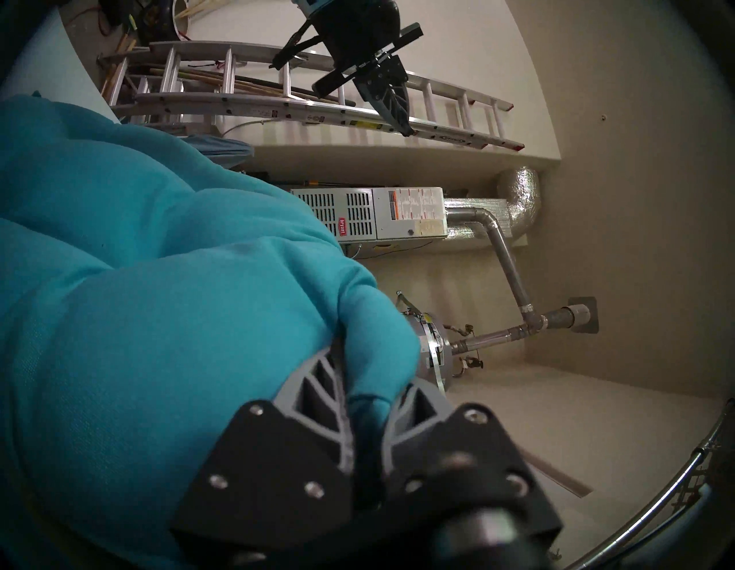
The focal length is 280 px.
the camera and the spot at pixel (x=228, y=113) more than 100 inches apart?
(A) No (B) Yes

A

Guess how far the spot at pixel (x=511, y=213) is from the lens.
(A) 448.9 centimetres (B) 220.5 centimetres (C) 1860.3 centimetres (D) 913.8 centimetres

B

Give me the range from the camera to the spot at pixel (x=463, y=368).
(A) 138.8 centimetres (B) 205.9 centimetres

B

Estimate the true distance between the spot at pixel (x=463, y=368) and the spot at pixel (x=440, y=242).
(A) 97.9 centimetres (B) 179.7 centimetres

A

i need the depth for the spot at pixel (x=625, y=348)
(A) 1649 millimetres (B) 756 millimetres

A

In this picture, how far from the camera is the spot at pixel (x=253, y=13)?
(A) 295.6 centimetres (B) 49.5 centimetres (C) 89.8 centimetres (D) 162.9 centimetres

D

